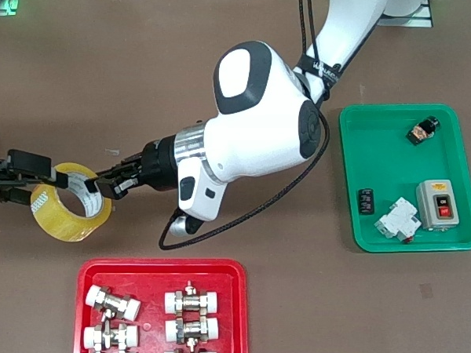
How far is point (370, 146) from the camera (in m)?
1.147
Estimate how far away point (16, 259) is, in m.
1.067
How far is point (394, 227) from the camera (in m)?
1.050
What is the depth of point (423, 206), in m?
1.076
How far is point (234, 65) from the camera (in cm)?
64.5
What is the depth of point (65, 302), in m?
1.041
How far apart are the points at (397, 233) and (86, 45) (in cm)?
82.4
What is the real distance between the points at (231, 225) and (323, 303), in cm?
24.3
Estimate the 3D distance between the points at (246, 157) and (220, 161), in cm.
3.8
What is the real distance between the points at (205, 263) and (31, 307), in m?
0.363
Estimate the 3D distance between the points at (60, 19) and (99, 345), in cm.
78.7
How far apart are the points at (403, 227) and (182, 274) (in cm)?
46.3
